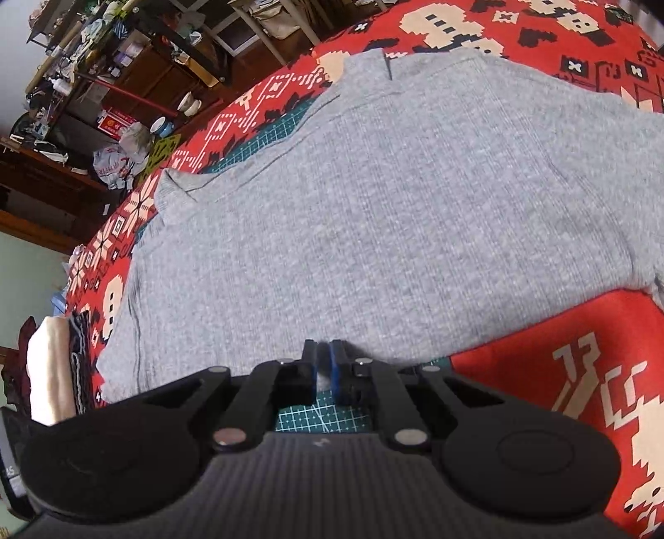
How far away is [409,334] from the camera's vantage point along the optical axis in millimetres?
151

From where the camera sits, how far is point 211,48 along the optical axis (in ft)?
4.238

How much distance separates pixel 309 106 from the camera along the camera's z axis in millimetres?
241

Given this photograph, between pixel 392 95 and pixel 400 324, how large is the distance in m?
0.153

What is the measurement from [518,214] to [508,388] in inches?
3.44

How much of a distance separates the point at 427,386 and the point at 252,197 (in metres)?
0.187

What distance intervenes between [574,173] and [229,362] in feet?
0.819

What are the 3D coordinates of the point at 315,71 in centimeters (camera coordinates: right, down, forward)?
(-0.4, -19.8, 25.9)

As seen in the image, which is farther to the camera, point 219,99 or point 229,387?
point 219,99

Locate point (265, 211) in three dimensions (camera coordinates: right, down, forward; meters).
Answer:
(-0.038, -0.043, 0.212)

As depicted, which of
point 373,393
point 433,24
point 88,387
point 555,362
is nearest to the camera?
point 373,393

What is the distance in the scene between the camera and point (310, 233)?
0.189 meters

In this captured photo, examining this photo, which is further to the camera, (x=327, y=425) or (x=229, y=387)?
(x=327, y=425)

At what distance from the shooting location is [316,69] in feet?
0.846

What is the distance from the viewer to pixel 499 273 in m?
0.134

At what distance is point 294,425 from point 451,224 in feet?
0.483

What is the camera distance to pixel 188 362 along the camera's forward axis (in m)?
0.227

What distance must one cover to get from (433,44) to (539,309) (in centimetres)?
22.6

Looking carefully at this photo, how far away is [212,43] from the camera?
1308mm

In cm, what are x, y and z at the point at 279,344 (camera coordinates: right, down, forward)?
(-2.5, 4.5, 18.7)

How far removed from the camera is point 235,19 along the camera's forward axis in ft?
4.075

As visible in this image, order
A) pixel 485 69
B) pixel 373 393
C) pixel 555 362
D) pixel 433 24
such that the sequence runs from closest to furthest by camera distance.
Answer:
pixel 373 393 < pixel 555 362 < pixel 485 69 < pixel 433 24
